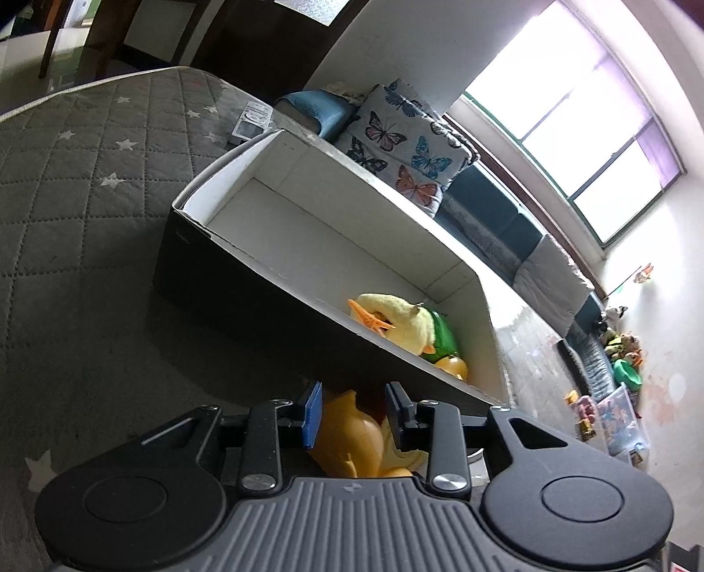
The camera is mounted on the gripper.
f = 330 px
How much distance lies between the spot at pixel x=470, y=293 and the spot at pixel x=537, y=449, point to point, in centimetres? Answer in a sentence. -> Measured in 3D, the distance from the spot at pixel x=470, y=293 to the spot at pixel x=537, y=449 is 31.0 centimetres.
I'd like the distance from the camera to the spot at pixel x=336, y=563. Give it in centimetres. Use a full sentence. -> The distance between the camera and the spot at pixel x=336, y=563 comes out to 4.0 centimetres.
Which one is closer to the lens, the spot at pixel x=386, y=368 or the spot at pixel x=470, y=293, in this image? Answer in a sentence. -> Between the spot at pixel x=386, y=368 and the spot at pixel x=470, y=293, the one closer to the camera is the spot at pixel x=386, y=368.
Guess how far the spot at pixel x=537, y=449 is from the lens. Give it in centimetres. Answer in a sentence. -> The spot at pixel x=537, y=449 appears at a camera distance of 6.5 centimetres.
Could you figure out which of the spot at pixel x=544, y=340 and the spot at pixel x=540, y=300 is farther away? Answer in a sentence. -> Comparing the spot at pixel x=540, y=300 and the spot at pixel x=544, y=340, the more distant object is the spot at pixel x=540, y=300.
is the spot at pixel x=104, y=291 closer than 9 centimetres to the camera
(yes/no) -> No.
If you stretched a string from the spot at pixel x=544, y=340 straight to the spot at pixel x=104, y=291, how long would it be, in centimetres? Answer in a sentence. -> The distance from the spot at pixel x=544, y=340 to the spot at pixel x=104, y=291 is 73.2 centimetres.
